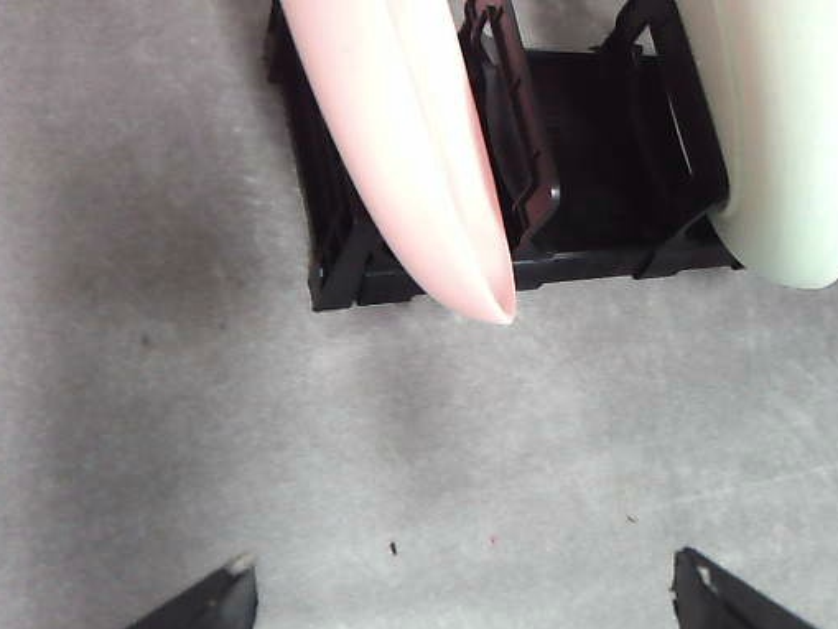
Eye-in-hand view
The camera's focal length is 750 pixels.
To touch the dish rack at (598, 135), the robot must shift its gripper 64 mm to the right, 62 mm up and 285 mm forward.
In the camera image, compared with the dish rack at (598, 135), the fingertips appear lower.
